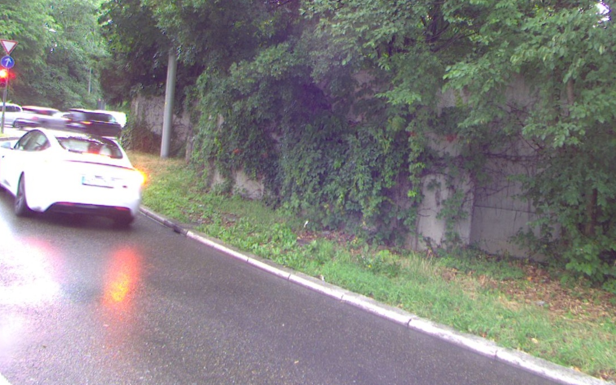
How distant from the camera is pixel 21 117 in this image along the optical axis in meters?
36.7

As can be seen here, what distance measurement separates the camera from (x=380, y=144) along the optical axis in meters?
9.07

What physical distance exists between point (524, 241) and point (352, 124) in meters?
3.50

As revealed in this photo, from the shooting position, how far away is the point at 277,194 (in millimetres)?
13421

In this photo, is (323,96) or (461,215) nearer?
(461,215)

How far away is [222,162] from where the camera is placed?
14.1 m

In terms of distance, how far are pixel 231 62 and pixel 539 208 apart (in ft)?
20.2

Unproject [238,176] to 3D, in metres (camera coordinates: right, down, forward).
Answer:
(-1.73, -0.39, 13.89)

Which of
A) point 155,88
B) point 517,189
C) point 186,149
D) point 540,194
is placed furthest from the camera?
point 155,88

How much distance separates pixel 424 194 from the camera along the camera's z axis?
9.46 meters

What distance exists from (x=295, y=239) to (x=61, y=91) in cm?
6141

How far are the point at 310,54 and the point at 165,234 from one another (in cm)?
401

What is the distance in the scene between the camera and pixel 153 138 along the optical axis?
24.9 meters

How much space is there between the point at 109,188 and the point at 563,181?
697 cm

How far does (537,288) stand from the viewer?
24.3 feet

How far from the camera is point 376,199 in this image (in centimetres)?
909

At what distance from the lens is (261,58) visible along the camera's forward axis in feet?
32.4

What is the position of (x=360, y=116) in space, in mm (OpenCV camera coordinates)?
(945, -1308, 9809)

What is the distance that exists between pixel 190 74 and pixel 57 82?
148ft

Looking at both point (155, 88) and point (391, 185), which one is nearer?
point (391, 185)

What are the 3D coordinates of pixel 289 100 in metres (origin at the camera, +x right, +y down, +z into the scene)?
(-0.32, -1.52, 9.53)

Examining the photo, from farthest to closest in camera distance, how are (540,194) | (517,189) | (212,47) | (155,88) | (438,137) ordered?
(155,88) → (212,47) → (517,189) → (438,137) → (540,194)

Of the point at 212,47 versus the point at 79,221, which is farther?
the point at 212,47
